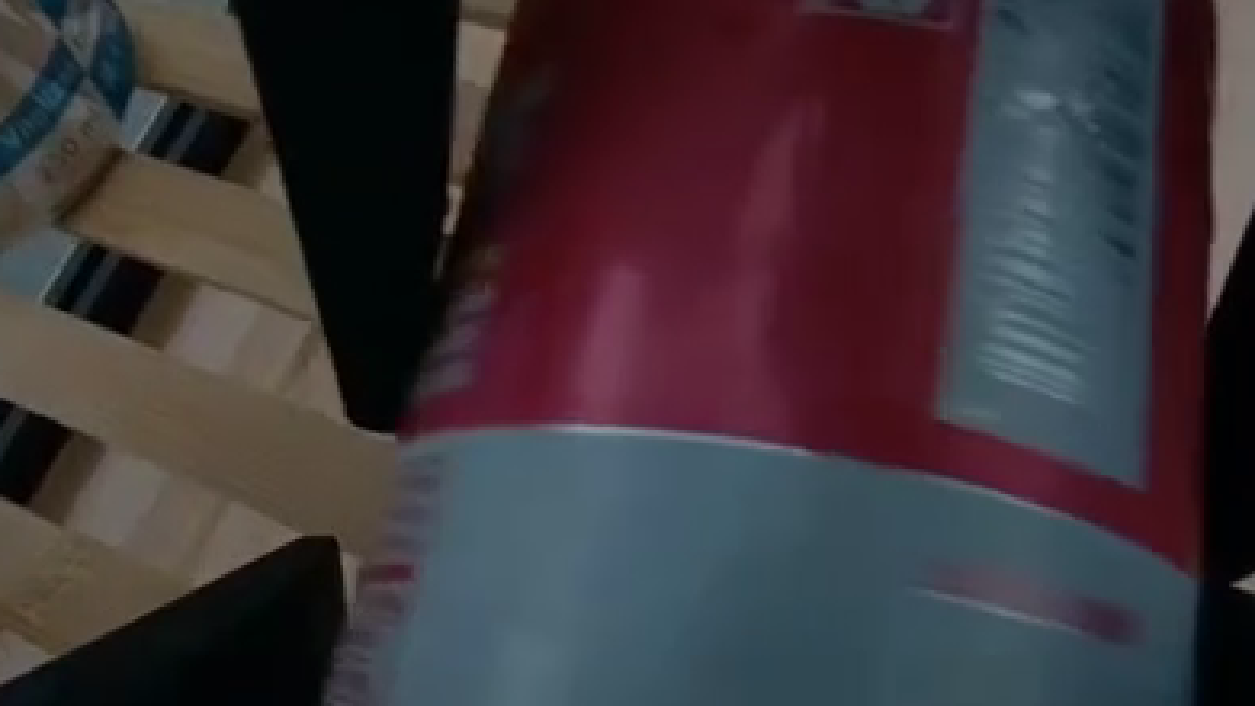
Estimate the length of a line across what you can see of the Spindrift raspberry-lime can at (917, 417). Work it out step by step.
Real size ~ 5.4 cm
Edge pixels: (418, 401), (1194, 427)
Size in pixels = sqrt((1194 - 418)**2 + (427 - 401)**2) = 776 px
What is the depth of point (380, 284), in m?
0.08
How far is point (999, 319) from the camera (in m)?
0.06
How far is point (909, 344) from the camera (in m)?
0.06
